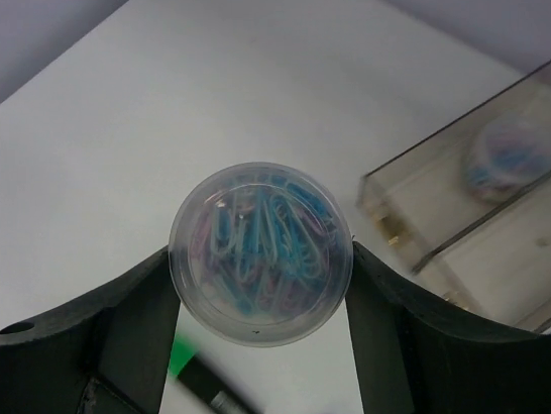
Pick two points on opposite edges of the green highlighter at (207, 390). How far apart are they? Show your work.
Real span ≈ 2.3 cm
Edges: (199, 399), (220, 377)
Span in pixels = √((220 − 199)² + (399 − 377)²) = 30 px
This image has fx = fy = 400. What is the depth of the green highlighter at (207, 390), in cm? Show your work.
Depth = focal length × real span ÷ span in pixels = 400 × 2.3 ÷ 30 = 30.7 cm
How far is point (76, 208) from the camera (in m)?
0.398
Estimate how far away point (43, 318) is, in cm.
8.1
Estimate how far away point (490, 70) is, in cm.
42.0
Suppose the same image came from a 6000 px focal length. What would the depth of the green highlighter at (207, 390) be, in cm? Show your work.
Depth = focal length × real span ÷ span in pixels = 6000 × 2.3 ÷ 30 = 460.0 cm
